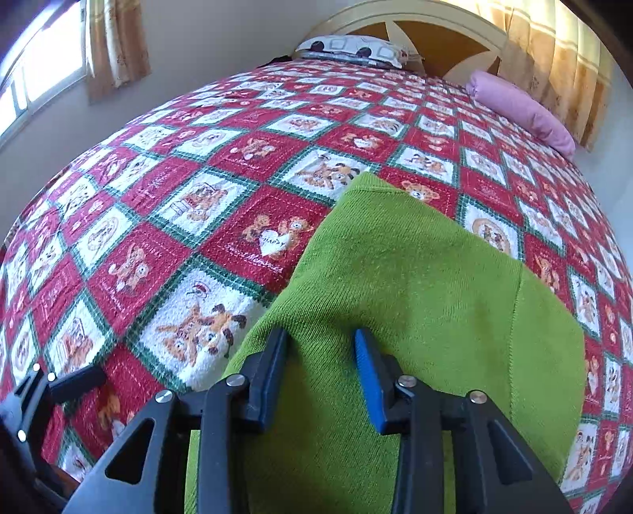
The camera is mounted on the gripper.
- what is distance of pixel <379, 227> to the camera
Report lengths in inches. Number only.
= 6.0
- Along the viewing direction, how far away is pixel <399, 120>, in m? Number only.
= 0.361
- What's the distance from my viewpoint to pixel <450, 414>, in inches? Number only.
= 2.5
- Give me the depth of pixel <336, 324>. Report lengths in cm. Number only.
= 11.5
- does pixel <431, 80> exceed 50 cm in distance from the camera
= yes
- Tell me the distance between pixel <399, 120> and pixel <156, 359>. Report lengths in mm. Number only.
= 482
